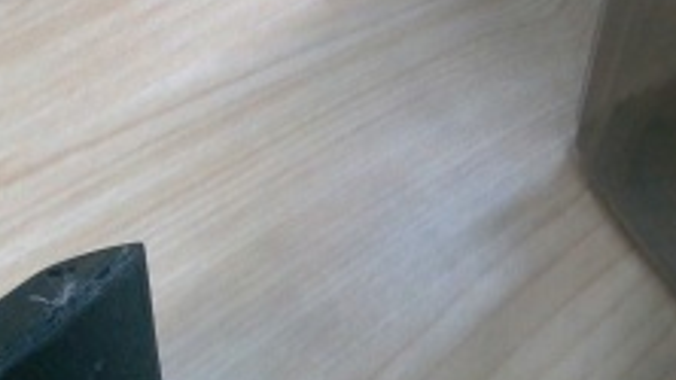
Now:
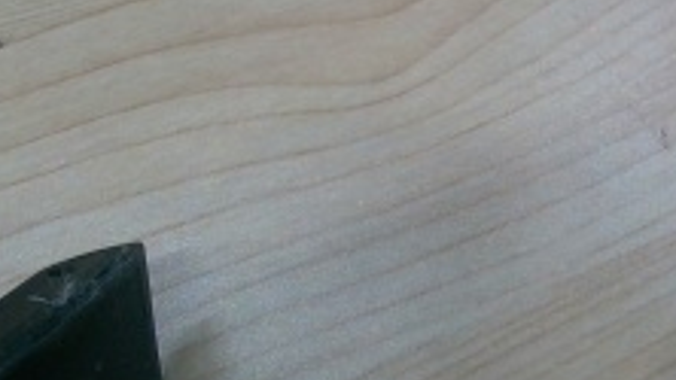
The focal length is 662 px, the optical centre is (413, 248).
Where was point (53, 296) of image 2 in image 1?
on the gripper
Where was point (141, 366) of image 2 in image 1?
on the gripper
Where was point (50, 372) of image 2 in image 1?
on the gripper
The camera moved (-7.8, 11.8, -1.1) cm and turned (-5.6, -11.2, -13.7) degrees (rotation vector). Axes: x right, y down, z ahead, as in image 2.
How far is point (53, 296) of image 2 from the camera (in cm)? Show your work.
In image 1: it moves with the camera, so can't triangulate
Estimated depth ~ 7.1 cm
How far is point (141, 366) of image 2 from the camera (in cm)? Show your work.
In image 1: it moves with the camera, so can't triangulate
Estimated depth ~ 8.0 cm
